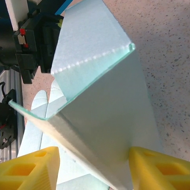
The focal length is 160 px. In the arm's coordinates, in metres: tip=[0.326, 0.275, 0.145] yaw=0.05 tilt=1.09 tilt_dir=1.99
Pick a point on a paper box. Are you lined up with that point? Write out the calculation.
Paper box: at (99, 111)
Spot straight below the gripper: (156, 168)
Offset right in the image ≈ 0.023 m, ignoring height (the point only appears left of the landing spot because of the viewpoint)
Offset up in the image ≈ 0.011 m
Image right, in the arm's axes = (cos(yaw), sin(yaw)) = (cos(0.05), sin(0.05)) = (0.999, 0.050)
Image up, in the arm's axes = (-sin(yaw), cos(yaw)) = (-0.050, 0.999)
Move = offset right × image right + offset up × image up = 0.023 × (0.999, 0.050) + 0.011 × (-0.050, 0.999) = (0.022, 0.012) m
Target = tip + move = (0.326, 0.275) + (0.022, 0.012) = (0.348, 0.287) m
Distance to move = √(0.022² + 0.012²) = 0.025 m
Lined up (within 0.02 m)? 0.025 ≥ 0.02, so no
